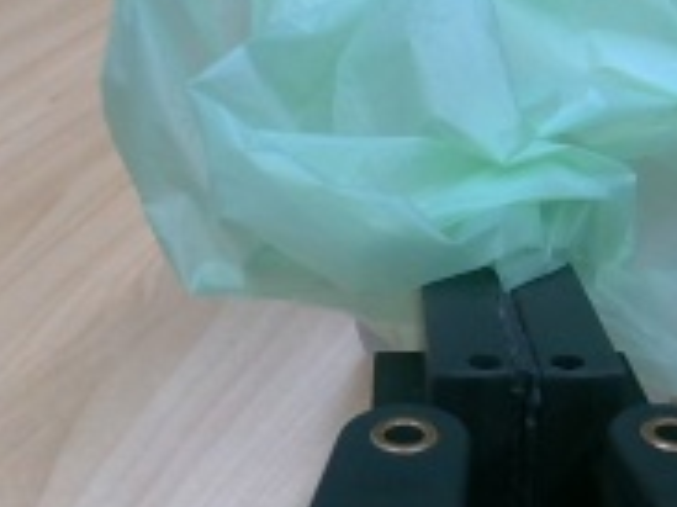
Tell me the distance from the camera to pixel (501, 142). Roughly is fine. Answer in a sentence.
The depth of pixel (501, 142) is 116 millimeters.

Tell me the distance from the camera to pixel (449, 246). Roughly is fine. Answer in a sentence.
The depth of pixel (449, 246) is 116 millimeters.

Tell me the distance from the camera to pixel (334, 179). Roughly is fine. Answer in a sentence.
The depth of pixel (334, 179) is 119 millimeters.

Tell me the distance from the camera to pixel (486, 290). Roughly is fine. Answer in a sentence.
The depth of pixel (486, 290) is 109 millimeters.

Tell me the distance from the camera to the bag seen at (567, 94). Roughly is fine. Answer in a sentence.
The depth of the bag seen at (567, 94) is 119 millimeters.

